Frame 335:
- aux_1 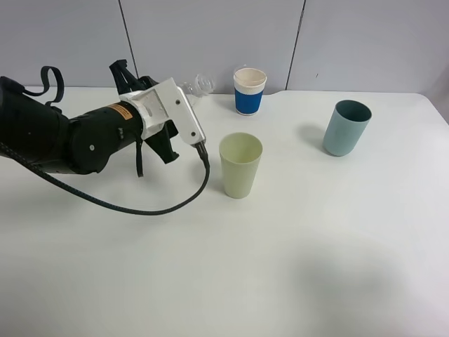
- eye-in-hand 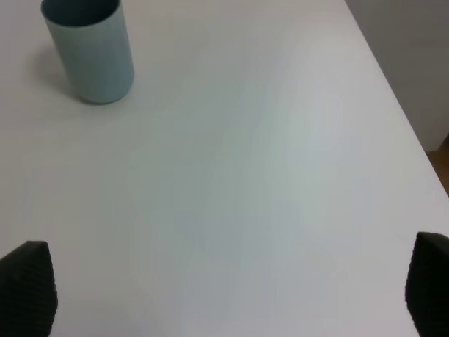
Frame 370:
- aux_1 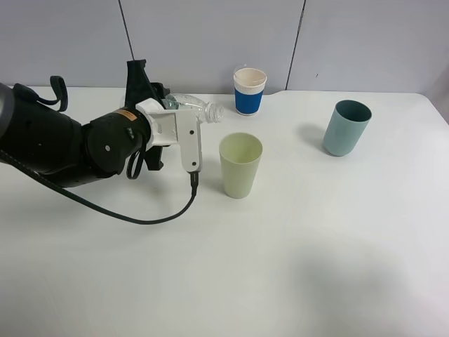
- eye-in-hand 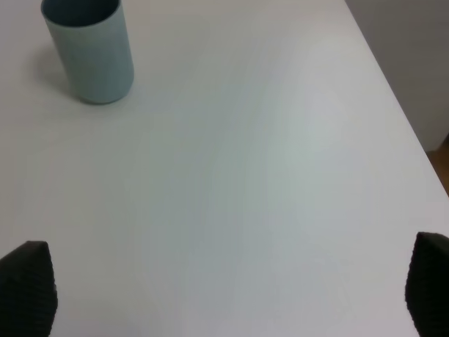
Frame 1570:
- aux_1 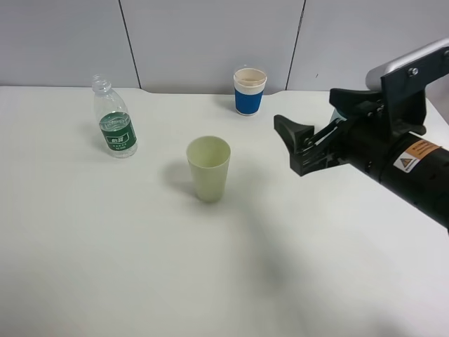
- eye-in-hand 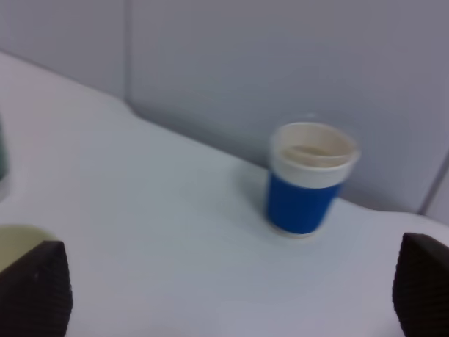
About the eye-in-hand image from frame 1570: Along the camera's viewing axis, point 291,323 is 36.2 centimeters out.
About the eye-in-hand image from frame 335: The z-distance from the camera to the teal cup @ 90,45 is 40.1 centimeters.
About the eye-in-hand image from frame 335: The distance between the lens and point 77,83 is 44.9 centimeters.
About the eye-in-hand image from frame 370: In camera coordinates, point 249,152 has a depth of 44.5 centimeters.
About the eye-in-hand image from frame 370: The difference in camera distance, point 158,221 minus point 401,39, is -52.9 centimeters.
